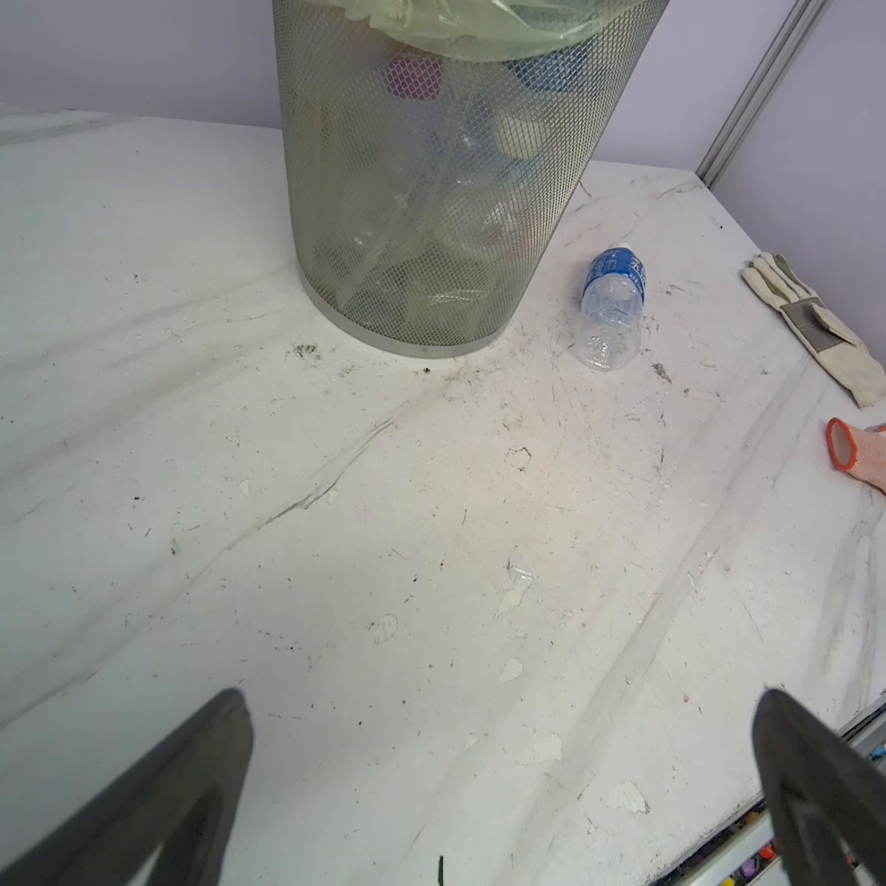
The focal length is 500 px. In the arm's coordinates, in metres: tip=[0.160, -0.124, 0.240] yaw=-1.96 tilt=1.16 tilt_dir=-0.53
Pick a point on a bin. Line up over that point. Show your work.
Bin: pixel (438, 152)
Spot straight below the gripper: (370, 811)
Error right in the image ≈ -0.026 m (measured parallel to the ground, though from here the point appears right of the landing spot)
Error up in the image ≈ 0.300 m
Image right, in the arm's axes = (cos(yaw), sin(yaw)) = (cos(-1.96), sin(-1.96)) = (-0.379, -0.925)
Image up, in the arm's axes = (-sin(yaw), cos(yaw)) = (0.925, -0.379)
Move = error right · image right + error up · image up = -0.026 · (-0.379, -0.925) + 0.300 · (0.925, -0.379) = (0.287, -0.090) m
Target = tip + move = (0.160, -0.124) + (0.287, -0.090) = (0.447, -0.214) m
Distance to move = √(0.287² + (-0.090)²) = 0.301 m
Already lined up (within 0.02 m)? 0.301 ≥ 0.02, so no
